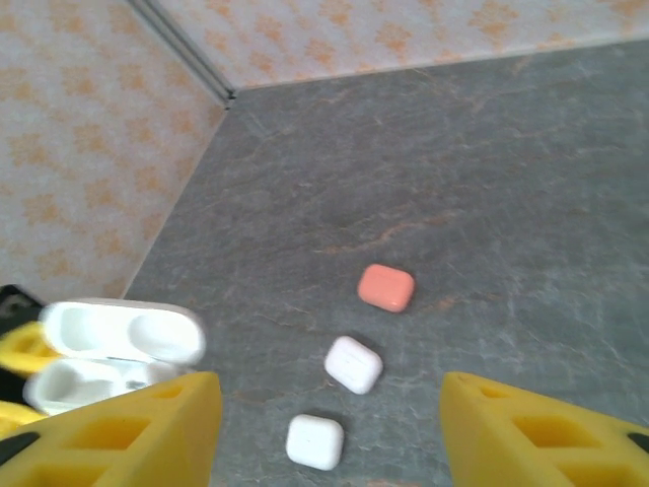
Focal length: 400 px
Looking at this photo, would you say the spot at (634, 321) is nearer to the camera than the pink case at (385, 287)? Return a boolean. True
For this image, determine the depth of the spot at (631, 400). A rough figure will do. Don't use digits. Twelve inches.
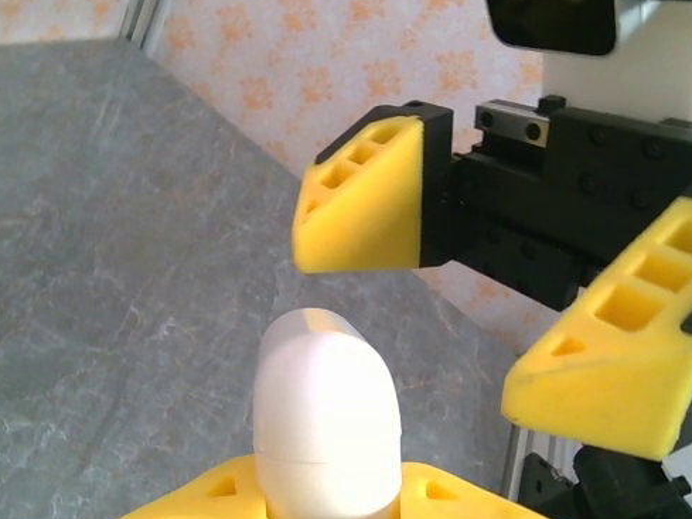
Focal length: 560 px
Looking at this photo, would you say the case at (326, 436) is nearer to the camera than the spot at (193, 30)? Return a boolean. True
For this image, determine the depth of the spot at (58, 413). A rough figure will do. Don't use digits. Fourteen inches.
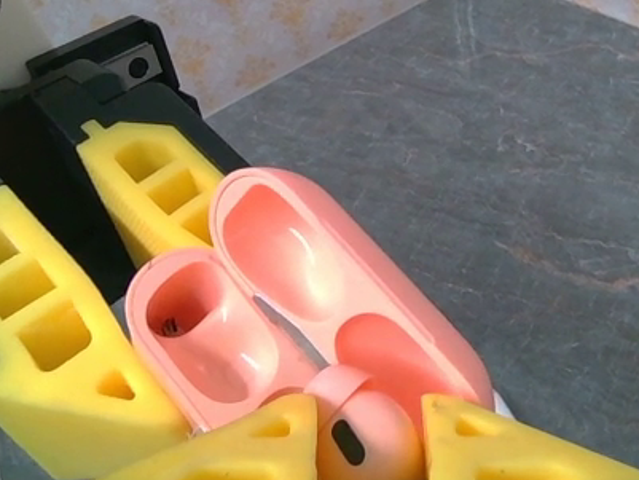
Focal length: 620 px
Looking at this photo, would you say the spot at (26, 219) is nearer to the camera than the salmon-pink earbud at (373, 445)? Return a boolean. False
For this image, determine the depth of the well at (198, 326). A rough figure will do. Don't use digits. Five inches.
